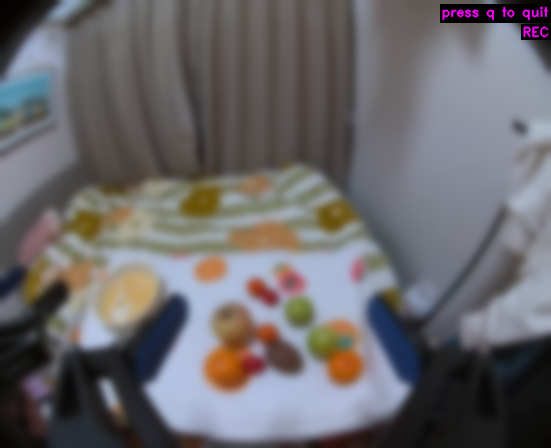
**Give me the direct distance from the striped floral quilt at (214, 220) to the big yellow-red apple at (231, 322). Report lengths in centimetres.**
around 73.1 cm

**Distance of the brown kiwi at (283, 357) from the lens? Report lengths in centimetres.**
around 28.9 cm

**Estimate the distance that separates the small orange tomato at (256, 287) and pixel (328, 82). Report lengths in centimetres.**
around 134.6 cm

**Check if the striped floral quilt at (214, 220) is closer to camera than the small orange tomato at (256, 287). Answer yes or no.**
no

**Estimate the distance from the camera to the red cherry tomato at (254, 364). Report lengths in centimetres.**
around 29.0 cm

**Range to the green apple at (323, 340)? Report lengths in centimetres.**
around 29.9 cm

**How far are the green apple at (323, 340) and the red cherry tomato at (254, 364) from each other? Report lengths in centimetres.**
around 11.6 cm

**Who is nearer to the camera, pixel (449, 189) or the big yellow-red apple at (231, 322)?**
the big yellow-red apple at (231, 322)

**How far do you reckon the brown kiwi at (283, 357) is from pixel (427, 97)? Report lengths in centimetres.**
around 95.7 cm

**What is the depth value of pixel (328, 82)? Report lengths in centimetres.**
around 108.6 cm

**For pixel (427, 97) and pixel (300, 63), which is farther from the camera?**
pixel (300, 63)

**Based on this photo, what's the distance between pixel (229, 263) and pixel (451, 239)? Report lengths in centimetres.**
around 74.1 cm

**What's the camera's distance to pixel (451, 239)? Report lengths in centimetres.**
around 55.9 cm

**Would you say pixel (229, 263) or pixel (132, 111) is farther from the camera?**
pixel (132, 111)

